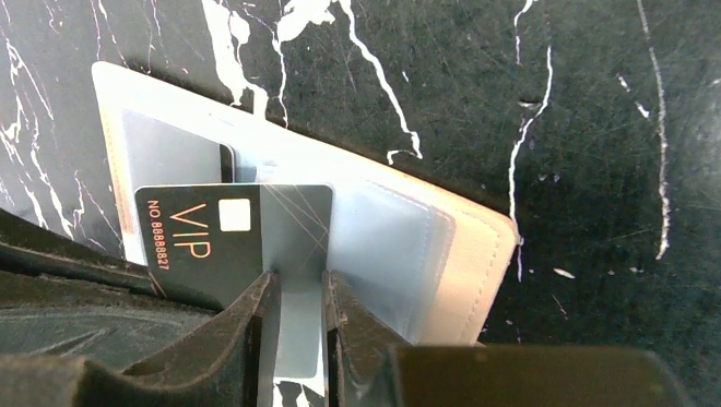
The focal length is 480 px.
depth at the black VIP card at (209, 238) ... 5.5 inches
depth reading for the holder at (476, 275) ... 4.8 inches
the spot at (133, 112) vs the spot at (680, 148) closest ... the spot at (680, 148)
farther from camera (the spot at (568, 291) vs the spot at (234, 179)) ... the spot at (234, 179)
